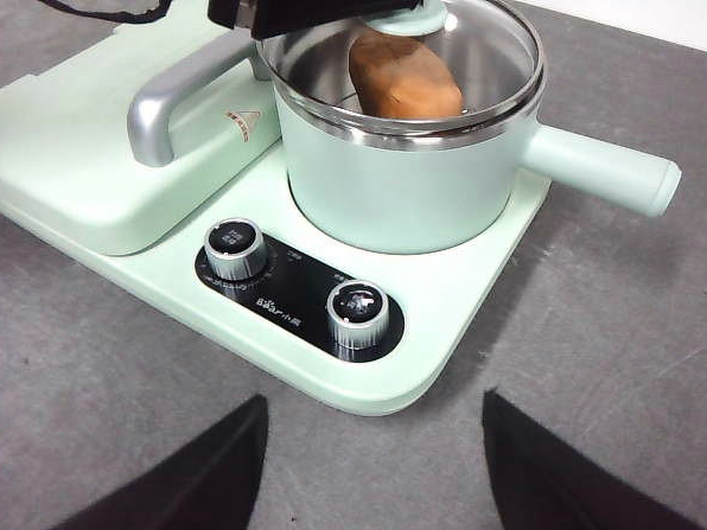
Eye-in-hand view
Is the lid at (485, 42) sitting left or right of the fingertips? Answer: Right
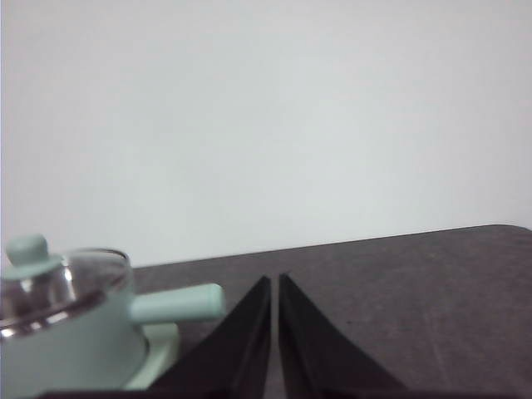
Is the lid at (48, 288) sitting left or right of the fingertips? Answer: Left
